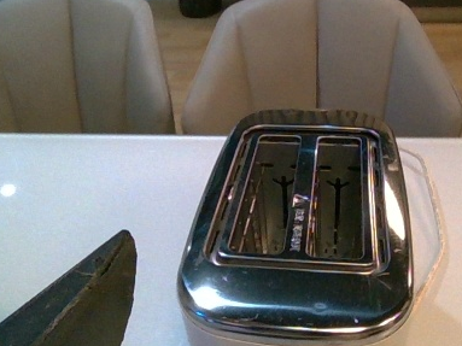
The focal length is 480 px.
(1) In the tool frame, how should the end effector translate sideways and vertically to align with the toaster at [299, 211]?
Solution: 4 mm to the left; 146 mm down
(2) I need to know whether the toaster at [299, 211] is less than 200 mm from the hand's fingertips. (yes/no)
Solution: no
